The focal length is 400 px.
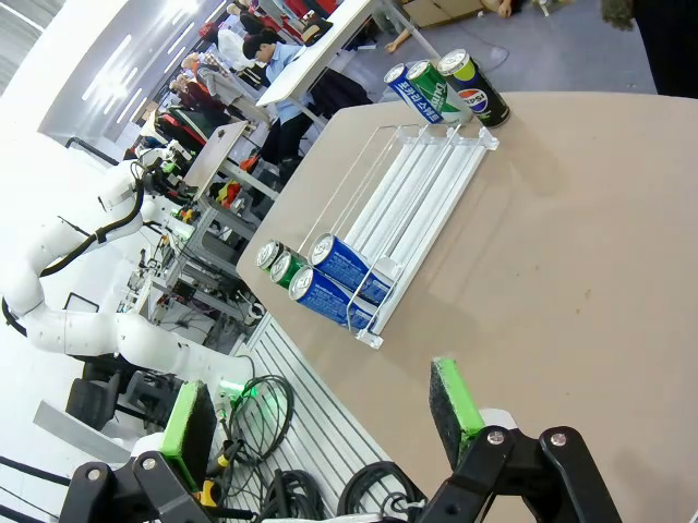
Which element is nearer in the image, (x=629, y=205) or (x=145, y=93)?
(x=629, y=205)

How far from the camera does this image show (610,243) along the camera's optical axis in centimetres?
38.2

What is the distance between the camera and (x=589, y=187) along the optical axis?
1.396 feet

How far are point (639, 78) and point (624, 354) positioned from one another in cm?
196.3

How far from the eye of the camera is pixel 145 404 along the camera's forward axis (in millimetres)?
3712

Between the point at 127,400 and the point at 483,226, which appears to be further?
the point at 127,400

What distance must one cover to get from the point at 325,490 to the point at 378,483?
0.160m

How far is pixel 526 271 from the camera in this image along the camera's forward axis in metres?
0.454

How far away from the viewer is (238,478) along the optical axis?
96.8 centimetres

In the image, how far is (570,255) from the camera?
41.3cm

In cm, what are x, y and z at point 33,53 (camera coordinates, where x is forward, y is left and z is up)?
(289.7, 343.2, 243.8)

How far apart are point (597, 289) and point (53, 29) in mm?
5129

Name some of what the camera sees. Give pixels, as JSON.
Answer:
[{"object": "rack", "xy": [420, 180]}]

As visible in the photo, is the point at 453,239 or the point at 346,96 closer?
the point at 453,239

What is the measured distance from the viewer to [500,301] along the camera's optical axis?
467 millimetres

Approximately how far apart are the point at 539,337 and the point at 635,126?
30.7 centimetres

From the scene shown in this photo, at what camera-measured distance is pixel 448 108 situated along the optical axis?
0.605 metres

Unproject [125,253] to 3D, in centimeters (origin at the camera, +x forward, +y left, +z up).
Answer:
(344.1, 208.9, 19.8)
